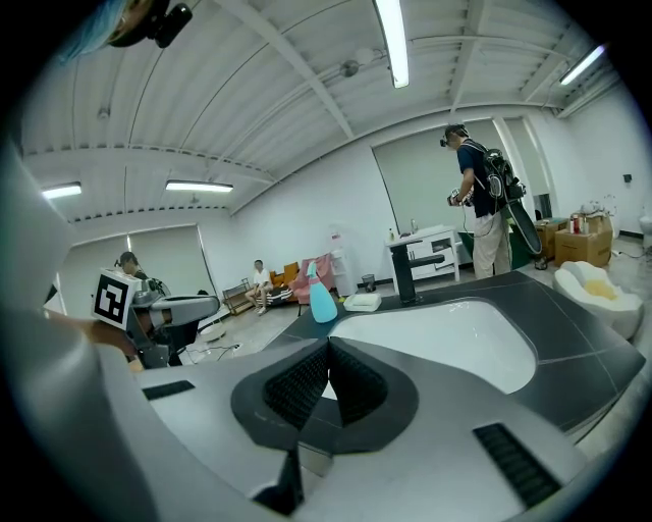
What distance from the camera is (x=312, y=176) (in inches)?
114.73

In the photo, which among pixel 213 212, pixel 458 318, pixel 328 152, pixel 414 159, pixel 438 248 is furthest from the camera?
pixel 213 212

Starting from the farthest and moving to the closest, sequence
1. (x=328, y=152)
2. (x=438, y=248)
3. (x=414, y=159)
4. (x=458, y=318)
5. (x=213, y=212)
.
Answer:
(x=213, y=212)
(x=328, y=152)
(x=414, y=159)
(x=438, y=248)
(x=458, y=318)

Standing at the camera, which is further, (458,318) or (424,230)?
(424,230)

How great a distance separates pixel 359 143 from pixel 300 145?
3.630 feet

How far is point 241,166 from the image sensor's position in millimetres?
2352

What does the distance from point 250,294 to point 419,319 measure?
3697 millimetres

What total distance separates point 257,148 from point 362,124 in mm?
1856

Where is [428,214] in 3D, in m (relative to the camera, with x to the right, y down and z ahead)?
(1.733, -0.857, 2.330)

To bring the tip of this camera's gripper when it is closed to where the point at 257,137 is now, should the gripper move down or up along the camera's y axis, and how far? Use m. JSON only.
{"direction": "up", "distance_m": 1.973}

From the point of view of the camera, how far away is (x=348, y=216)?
9.233ft

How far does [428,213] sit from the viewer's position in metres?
2.327

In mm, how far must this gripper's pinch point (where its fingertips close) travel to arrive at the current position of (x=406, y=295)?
417

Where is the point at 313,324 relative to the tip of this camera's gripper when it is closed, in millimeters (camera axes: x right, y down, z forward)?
(-47, 159, 405)

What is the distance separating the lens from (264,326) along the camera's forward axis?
94.92 inches

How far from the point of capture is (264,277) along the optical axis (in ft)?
10.832

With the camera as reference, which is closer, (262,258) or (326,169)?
(326,169)

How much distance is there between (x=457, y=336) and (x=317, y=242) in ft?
9.875

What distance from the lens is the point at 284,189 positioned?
3209 mm

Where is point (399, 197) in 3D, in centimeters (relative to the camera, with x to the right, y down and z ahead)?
(126.3, -118.3, 245.8)

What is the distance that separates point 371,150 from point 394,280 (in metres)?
2.368

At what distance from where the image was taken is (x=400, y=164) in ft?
7.597

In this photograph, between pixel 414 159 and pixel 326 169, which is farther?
pixel 326 169

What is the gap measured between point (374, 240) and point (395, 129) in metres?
2.119

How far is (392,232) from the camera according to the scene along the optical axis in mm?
2382

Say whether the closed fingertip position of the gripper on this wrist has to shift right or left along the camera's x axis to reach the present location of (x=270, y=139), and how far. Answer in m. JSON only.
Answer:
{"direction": "left", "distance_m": 0.931}

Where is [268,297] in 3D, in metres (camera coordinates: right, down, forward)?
(-1.309, 0.725, 3.170)
